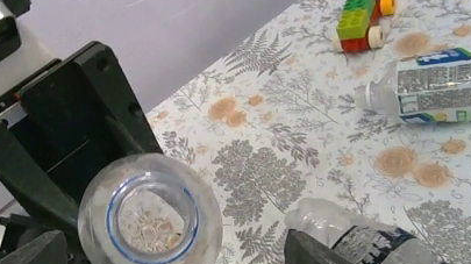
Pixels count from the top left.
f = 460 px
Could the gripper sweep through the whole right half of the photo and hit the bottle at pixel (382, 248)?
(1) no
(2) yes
2
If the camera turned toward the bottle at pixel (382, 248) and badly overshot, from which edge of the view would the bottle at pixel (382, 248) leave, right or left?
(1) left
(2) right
1
